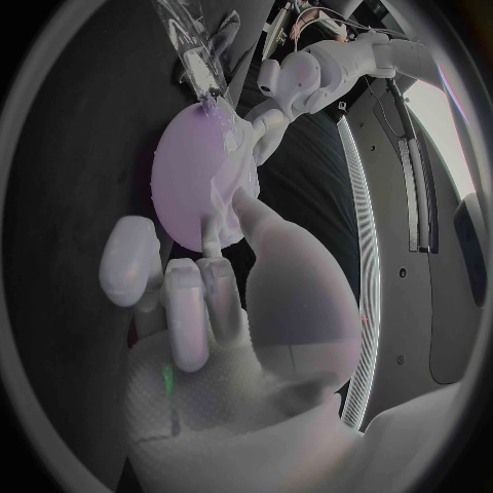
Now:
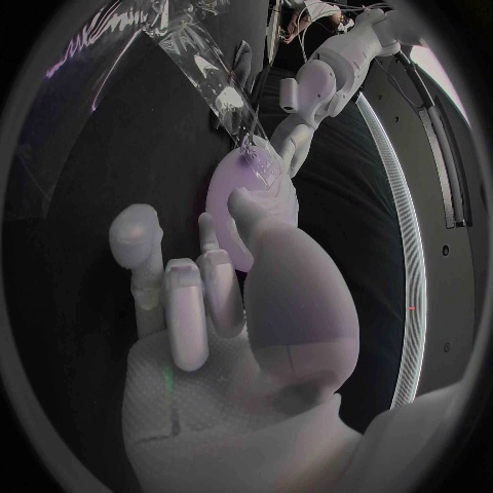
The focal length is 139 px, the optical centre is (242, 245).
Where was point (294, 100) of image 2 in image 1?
[273, 81]
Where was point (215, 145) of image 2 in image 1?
[175, 101]
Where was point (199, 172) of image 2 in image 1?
[148, 122]
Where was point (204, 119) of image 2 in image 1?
[167, 65]
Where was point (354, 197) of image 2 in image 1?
[319, 208]
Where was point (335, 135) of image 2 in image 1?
[310, 146]
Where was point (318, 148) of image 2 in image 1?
[292, 154]
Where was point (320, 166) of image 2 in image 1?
[291, 171]
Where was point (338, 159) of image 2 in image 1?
[309, 169]
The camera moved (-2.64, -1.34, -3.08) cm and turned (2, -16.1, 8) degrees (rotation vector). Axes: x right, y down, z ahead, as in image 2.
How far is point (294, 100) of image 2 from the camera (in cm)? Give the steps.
Same point in image 1: (273, 81)
Lens distortion: too large to triangulate
Estimated depth ≈ 18.9 cm
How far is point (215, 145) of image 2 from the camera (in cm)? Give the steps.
Same point in image 1: (175, 101)
Lens distortion: too large to triangulate
Estimated depth ≈ 19.3 cm
